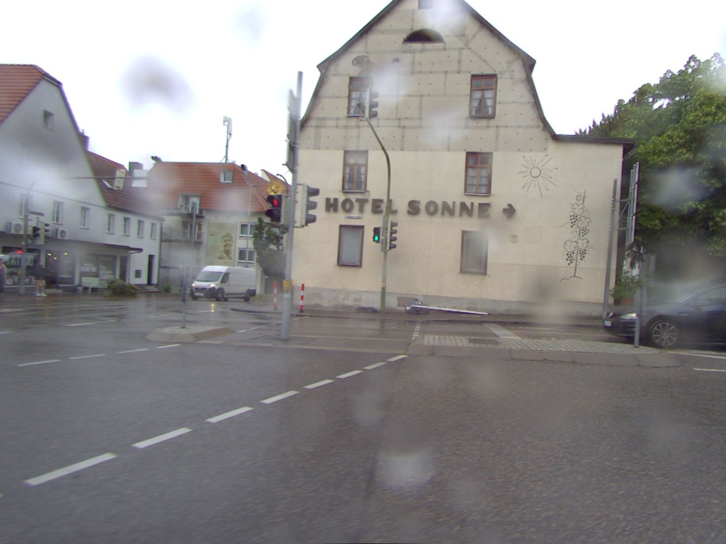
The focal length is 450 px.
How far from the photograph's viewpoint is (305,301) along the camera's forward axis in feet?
62.3

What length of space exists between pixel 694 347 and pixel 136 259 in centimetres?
3625

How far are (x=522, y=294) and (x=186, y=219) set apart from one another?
44.1 meters

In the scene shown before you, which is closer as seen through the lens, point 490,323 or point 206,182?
point 490,323

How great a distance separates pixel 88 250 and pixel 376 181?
22.1 meters

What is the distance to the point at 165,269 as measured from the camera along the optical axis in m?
52.3

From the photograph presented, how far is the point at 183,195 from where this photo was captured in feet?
172

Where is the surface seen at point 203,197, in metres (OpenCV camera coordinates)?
(-17.85, -8.04, 50.56)

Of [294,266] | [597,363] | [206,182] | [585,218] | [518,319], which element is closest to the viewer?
[597,363]

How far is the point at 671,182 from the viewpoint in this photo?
701 inches

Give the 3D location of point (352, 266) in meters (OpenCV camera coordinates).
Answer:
(-0.45, -0.20, 18.64)

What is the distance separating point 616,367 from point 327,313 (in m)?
11.2

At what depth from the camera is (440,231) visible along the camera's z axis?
18.0 m

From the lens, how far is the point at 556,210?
1712cm

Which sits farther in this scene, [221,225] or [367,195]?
[221,225]

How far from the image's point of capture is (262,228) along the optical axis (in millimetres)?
50213

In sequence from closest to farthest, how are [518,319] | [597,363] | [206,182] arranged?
[597,363] → [518,319] → [206,182]

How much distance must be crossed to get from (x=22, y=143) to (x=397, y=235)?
21653 millimetres

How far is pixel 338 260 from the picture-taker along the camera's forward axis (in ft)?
61.4

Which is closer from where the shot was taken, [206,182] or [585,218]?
[585,218]

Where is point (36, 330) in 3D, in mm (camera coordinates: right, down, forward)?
(-6822, 1170, 9514)

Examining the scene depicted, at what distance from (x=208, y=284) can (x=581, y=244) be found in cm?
2365

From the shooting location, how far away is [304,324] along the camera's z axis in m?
18.9
